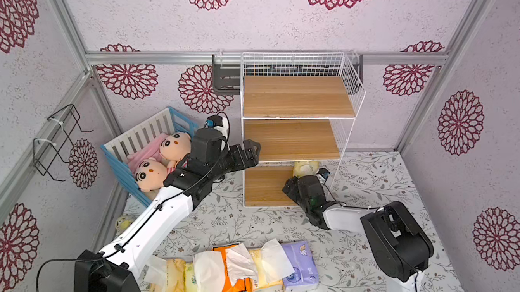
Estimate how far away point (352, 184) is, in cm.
113.3
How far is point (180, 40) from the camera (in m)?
0.923
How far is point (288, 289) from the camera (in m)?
0.837
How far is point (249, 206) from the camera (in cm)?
105.9
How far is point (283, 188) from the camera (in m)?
0.964
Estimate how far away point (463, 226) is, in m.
0.923
